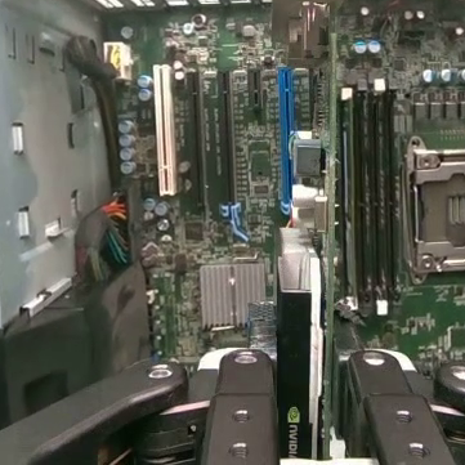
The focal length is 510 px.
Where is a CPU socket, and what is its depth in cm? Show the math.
Position in the image: (460, 193)
Edges: (456, 149), (460, 270)
Size in the image = √((460 − 456)² + (270 − 149)²) = 121 px
Physical size ≈ 8.4 cm
Depth = focal length × physical size ÷ size in the image = 510 × 8.4 ÷ 121 = 35.4 cm
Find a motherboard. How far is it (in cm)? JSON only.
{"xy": [456, 81], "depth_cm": 34.5}
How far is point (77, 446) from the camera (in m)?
0.078
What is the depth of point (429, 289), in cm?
35.5
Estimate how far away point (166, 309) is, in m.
0.353
